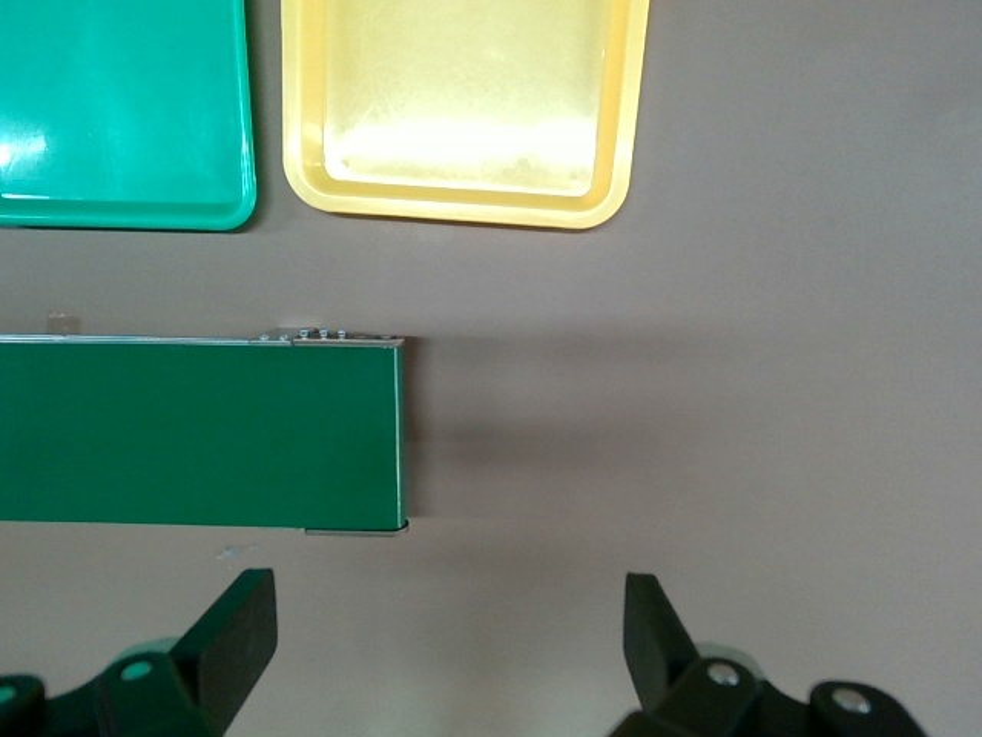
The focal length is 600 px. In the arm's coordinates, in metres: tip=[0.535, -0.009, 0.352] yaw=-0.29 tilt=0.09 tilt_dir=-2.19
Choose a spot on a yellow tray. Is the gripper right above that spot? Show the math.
Yellow tray: pixel (482, 111)
Spot straight below the gripper: (490, 358)
Gap right in the image ≈ -0.003 m
Gap up in the image ≈ 0.199 m
Image right, in the arm's axes = (cos(yaw), sin(yaw)) = (cos(-0.29), sin(-0.29)) = (0.958, -0.286)
Image up, in the arm's axes = (-sin(yaw), cos(yaw)) = (0.286, 0.958)
Move = gap right × image right + gap up × image up = -0.003 × (0.958, -0.286) + 0.199 × (0.286, 0.958) = (0.054, 0.192) m
Goal = tip + move = (0.535, -0.009) + (0.054, 0.192) = (0.589, 0.183) m
Distance to move = √(0.054² + 0.192²) = 0.199 m
Lined up (within 0.02 m)? 0.199 ≥ 0.02, so no
